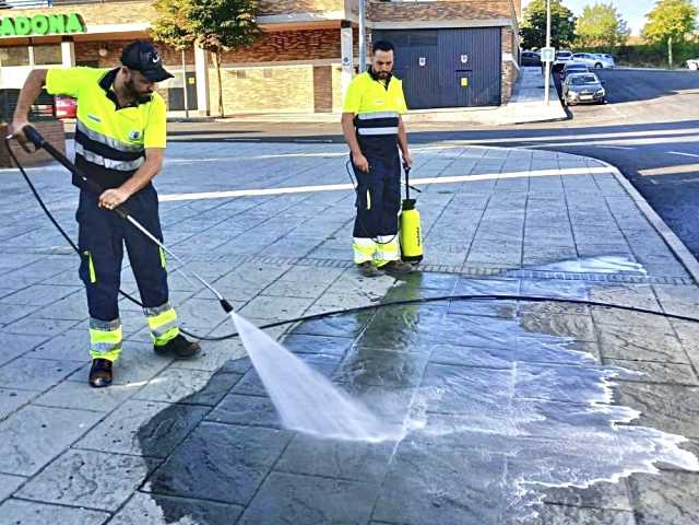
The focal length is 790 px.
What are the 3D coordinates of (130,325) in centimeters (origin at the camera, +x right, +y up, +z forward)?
(-154, -44, 555)

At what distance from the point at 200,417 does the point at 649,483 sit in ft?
7.08

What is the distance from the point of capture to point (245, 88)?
39.2 meters

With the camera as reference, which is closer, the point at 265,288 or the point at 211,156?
the point at 265,288

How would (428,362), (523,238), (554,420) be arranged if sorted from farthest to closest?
(523,238), (428,362), (554,420)

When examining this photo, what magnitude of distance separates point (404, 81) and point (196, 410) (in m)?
35.5

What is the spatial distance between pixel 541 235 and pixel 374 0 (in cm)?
3290

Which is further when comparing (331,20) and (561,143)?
(331,20)

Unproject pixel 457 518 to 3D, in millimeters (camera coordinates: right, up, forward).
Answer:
(422, -1005, 3104)

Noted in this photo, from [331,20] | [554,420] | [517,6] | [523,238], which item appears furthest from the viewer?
[517,6]

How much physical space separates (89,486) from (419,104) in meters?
36.2

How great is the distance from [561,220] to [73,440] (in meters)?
6.72

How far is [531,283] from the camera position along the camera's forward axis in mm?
6539

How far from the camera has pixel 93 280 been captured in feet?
14.8

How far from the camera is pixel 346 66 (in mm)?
36656

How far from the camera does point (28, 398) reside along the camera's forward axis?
428cm

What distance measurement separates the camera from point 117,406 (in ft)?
13.7

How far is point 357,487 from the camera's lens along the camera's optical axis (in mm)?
3350

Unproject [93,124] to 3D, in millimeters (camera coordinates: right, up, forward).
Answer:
(-1403, 757, 4332)

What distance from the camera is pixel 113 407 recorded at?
418 cm

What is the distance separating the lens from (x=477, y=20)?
3684 centimetres

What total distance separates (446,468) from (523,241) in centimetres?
491

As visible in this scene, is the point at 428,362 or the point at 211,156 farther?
the point at 211,156
